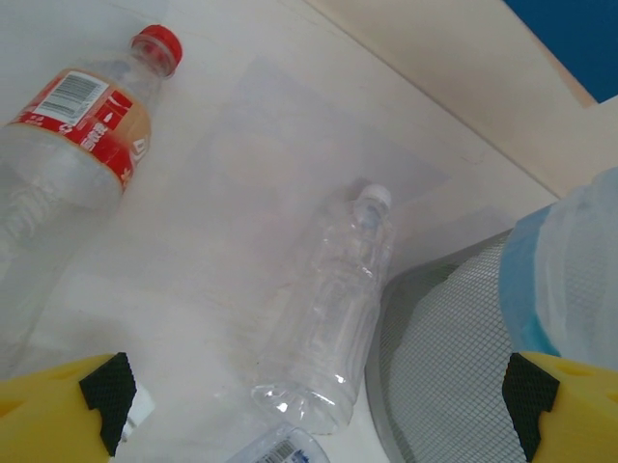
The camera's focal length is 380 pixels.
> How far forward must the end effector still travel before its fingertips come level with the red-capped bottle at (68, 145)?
about 107 millimeters
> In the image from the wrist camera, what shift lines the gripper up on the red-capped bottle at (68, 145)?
116 millimeters left; 32 millimeters up
